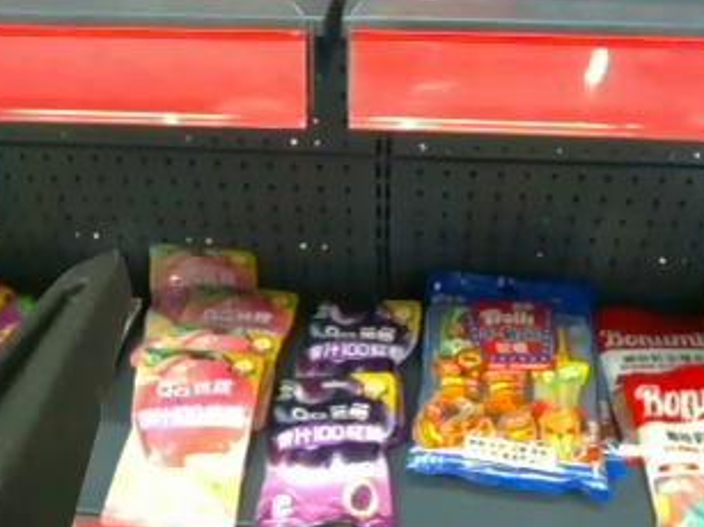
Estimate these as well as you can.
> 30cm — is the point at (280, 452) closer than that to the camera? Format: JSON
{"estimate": false}
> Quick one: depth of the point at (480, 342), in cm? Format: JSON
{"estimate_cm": 67.5}
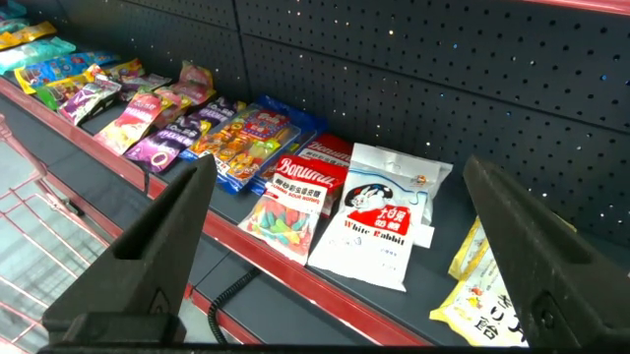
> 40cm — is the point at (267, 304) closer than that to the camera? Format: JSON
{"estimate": false}
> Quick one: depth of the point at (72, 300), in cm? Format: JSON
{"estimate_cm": 6.7}
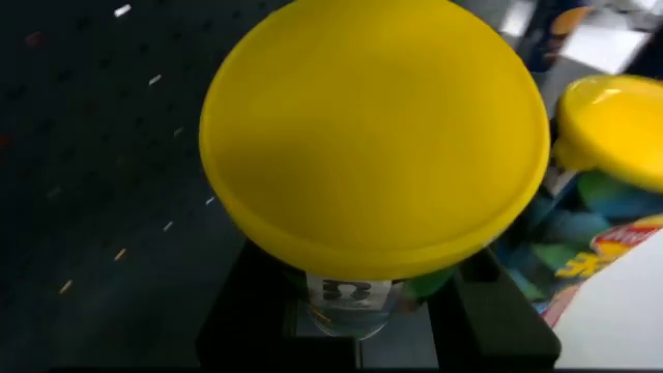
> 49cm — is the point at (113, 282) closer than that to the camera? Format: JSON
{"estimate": true}
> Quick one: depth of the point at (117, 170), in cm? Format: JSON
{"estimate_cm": 28.5}
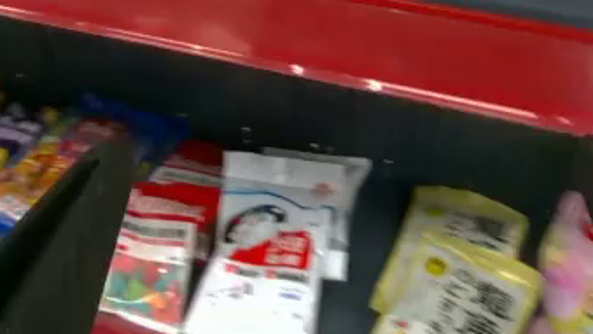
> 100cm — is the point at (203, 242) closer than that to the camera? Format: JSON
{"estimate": true}
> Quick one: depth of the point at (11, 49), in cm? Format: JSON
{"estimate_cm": 84.9}
